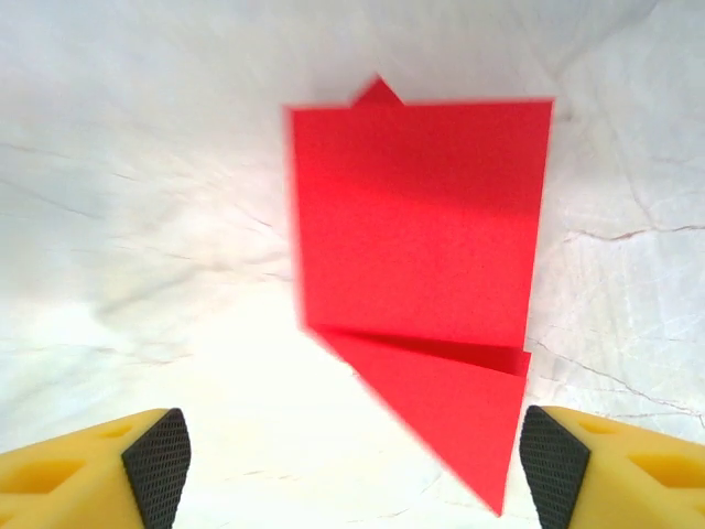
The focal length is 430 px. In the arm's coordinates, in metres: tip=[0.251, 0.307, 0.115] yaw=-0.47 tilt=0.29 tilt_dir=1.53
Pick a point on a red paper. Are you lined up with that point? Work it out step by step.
Red paper: at (416, 197)
Spot straight below the gripper: (380, 298)
Offset right in the image: about 0.015 m
Offset up in the image: about 0.045 m
Image right, in the arm's axes = (cos(yaw), sin(yaw)) = (cos(-0.47), sin(-0.47)) = (0.892, -0.453)
Image up, in the arm's axes = (-sin(yaw), cos(yaw)) = (0.453, 0.892)
Move = offset right * image right + offset up * image up = 0.015 * (0.892, -0.453) + 0.045 * (0.453, 0.892) = (0.034, 0.033) m
New position = tip + move = (0.251, 0.307) + (0.034, 0.033) = (0.285, 0.340) m
Length of the move = sqrt(0.034^2 + 0.033^2) = 0.047 m
Lined up (within 0.02 m)? 0.047 >= 0.02, so no
